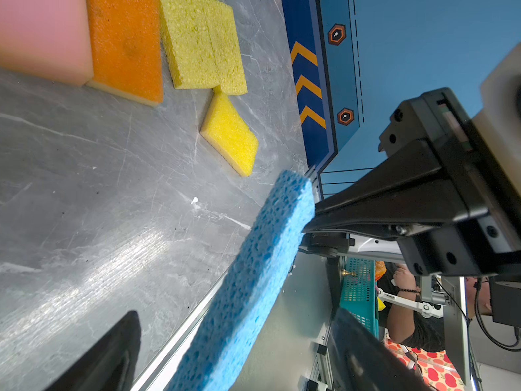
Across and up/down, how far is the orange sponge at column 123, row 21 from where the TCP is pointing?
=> left 10.4 centimetres; up 13.0 centimetres
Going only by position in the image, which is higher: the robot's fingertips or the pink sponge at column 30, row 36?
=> the pink sponge at column 30, row 36
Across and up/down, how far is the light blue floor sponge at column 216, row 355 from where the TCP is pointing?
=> left 0.8 centimetres; down 0.3 centimetres
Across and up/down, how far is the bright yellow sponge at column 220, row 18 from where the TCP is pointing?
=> left 2.0 centimetres; up 15.9 centimetres
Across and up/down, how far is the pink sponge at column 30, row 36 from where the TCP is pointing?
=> left 13.6 centimetres; up 11.0 centimetres
